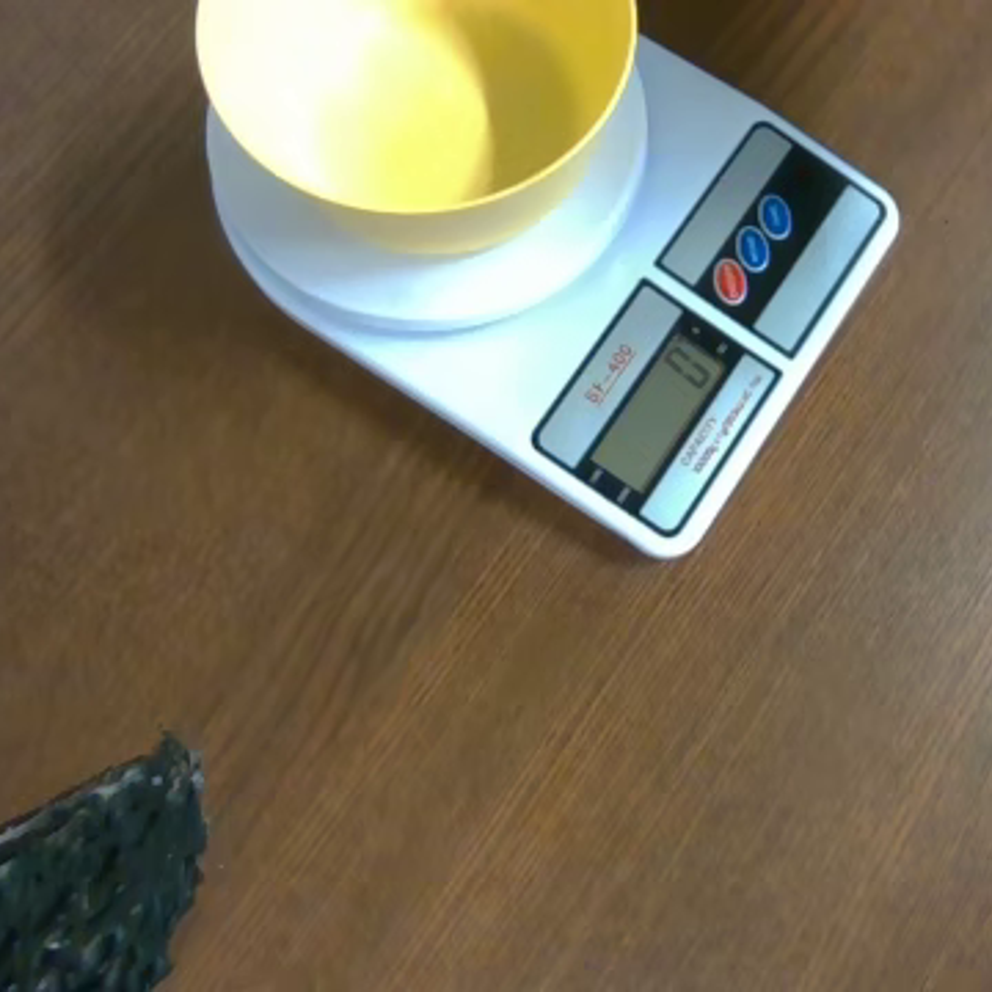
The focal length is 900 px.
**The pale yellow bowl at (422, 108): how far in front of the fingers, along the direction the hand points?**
Around 23.8 cm to go.

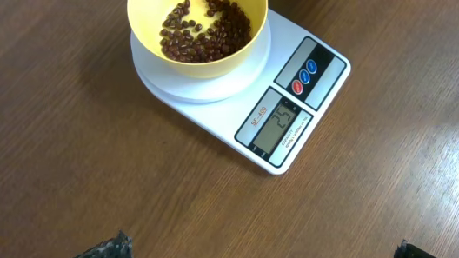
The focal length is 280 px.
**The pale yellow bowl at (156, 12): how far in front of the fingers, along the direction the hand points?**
Around 22.7 cm to go.

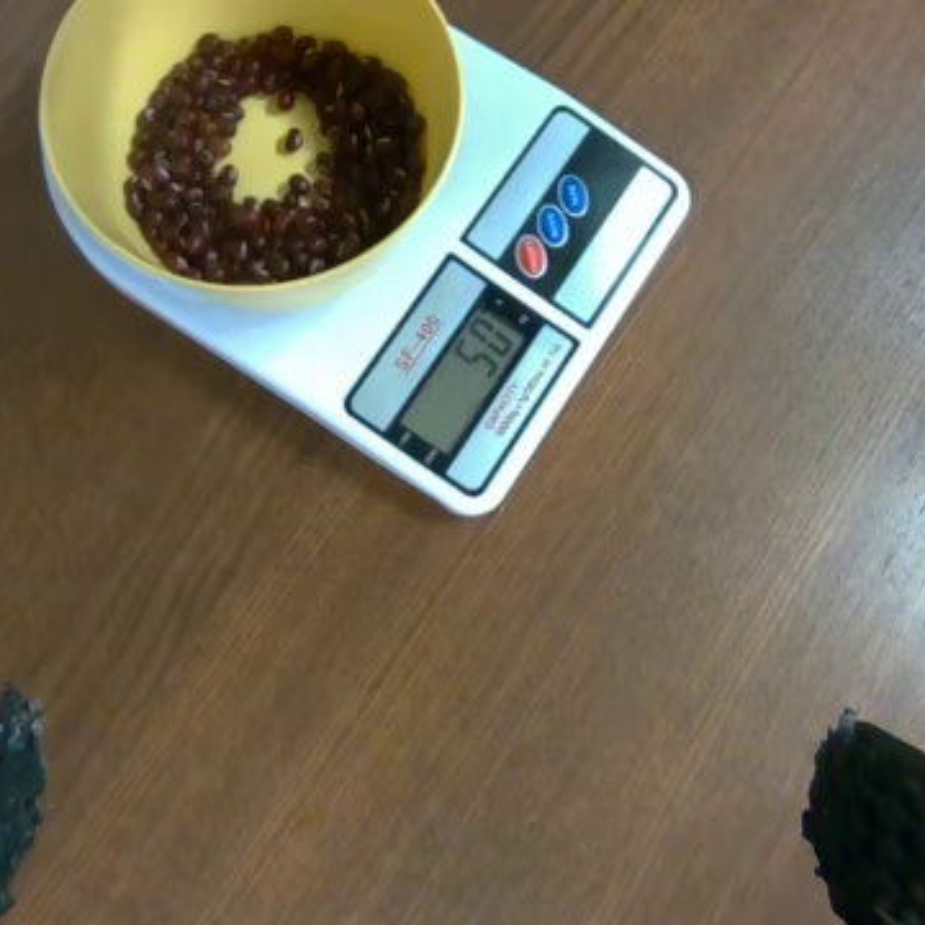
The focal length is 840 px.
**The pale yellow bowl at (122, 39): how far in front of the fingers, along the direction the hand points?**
Around 22.0 cm to go.

